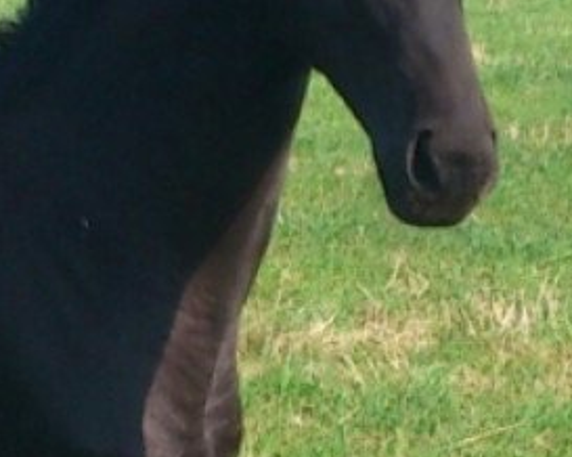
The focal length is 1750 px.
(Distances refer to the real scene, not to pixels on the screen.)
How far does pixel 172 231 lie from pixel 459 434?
2542 mm

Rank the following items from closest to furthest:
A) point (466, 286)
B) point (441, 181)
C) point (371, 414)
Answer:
point (441, 181) → point (371, 414) → point (466, 286)

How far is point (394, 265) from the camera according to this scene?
7.67 metres

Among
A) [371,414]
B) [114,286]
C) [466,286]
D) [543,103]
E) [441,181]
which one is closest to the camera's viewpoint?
[441,181]

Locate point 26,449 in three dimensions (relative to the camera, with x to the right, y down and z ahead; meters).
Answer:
(-0.46, 0.39, 3.16)

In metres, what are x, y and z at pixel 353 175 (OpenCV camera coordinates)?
(0.36, -0.29, 9.47)

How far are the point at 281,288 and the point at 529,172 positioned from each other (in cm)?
268

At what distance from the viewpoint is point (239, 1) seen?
126 inches

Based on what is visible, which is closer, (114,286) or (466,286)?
(114,286)

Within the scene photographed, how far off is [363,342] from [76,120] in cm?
330

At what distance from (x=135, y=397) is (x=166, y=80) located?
599mm

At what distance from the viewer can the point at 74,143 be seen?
339cm

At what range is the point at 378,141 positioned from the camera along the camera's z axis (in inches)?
115

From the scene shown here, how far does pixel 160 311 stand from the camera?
3314mm

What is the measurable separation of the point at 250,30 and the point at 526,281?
172 inches

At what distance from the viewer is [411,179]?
2.80 metres

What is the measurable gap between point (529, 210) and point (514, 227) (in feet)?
1.33

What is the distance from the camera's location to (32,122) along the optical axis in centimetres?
342

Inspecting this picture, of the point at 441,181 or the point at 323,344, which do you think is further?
the point at 323,344

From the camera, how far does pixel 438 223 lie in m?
2.87

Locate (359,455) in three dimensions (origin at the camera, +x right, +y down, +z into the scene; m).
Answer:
(0.23, 0.71, 5.49)

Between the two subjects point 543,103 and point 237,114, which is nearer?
point 237,114

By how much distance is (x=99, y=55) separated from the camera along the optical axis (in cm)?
338
